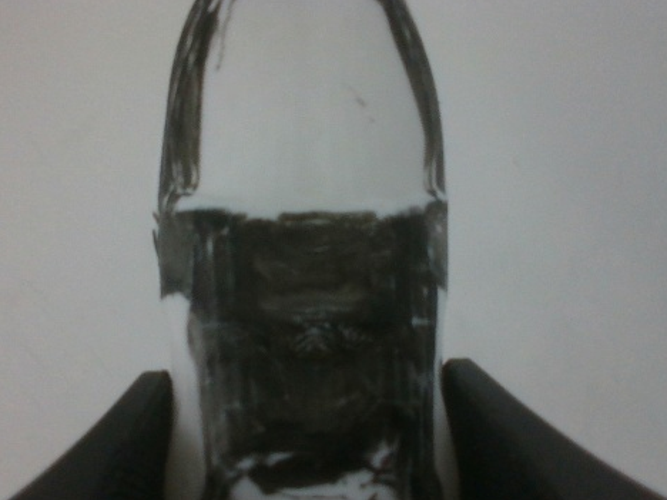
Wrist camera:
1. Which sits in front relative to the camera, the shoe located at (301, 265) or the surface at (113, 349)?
shoe located at (301, 265)
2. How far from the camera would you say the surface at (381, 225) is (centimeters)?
9.0
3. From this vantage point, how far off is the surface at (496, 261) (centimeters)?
28.0
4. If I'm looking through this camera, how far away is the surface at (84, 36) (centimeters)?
27.2
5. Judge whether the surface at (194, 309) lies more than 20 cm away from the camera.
no
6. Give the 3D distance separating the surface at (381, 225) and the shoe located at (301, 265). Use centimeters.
1.3
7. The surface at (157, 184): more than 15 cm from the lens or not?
yes
